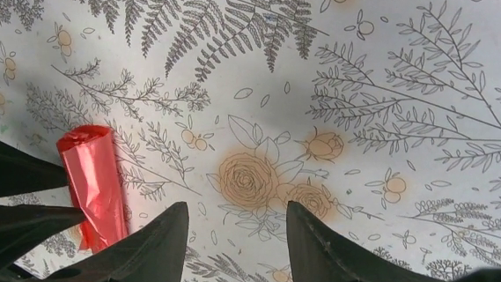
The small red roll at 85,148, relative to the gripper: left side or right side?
left
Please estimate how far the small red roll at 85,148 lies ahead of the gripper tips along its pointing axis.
7.6 cm
